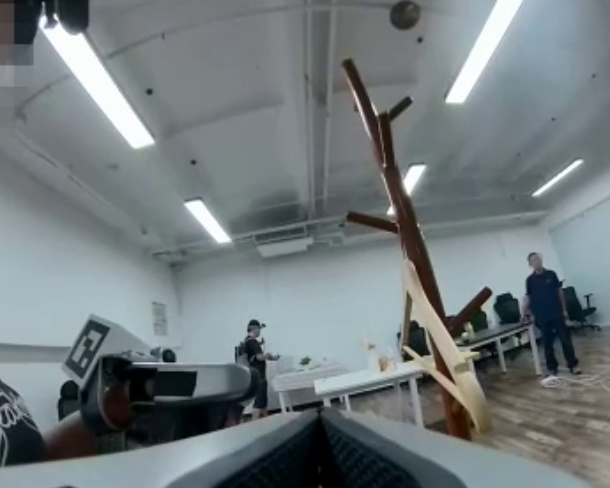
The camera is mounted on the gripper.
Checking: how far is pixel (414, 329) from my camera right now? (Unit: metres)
Around 4.1 m

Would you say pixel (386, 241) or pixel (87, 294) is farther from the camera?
Pixel (386, 241)

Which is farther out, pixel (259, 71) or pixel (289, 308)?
Pixel (289, 308)

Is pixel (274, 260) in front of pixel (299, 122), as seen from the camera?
No

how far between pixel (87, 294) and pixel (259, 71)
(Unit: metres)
Around 2.9 m

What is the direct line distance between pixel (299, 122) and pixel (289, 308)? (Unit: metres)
Around 3.0 m

